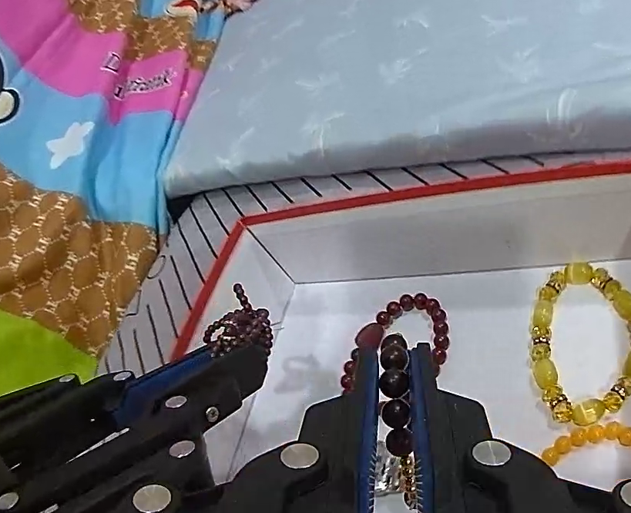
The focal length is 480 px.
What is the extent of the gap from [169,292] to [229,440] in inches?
6.62

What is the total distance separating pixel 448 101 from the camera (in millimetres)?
299

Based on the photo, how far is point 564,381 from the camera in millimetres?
182

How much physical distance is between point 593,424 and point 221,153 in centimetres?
35.5

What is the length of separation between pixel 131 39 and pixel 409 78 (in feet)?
1.492

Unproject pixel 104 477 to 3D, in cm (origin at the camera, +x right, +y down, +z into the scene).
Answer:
(-5.2, 5.2, 9.7)

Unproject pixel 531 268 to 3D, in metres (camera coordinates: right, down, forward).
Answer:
(0.110, 0.007, 0.227)

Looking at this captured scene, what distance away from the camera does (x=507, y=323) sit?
0.217 meters

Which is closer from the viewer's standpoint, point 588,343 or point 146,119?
point 588,343

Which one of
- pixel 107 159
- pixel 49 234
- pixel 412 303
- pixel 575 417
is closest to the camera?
pixel 575 417

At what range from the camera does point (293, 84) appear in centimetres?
42.9

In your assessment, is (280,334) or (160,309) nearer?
(280,334)

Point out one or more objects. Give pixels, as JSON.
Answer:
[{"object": "dark-beaded bracelet", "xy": [395, 383]}]

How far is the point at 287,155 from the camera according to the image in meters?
0.361

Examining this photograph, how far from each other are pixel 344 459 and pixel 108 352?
35.1cm

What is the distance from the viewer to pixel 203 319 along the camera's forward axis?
246mm

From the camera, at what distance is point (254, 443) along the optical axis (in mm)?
248

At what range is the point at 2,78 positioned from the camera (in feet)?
1.501
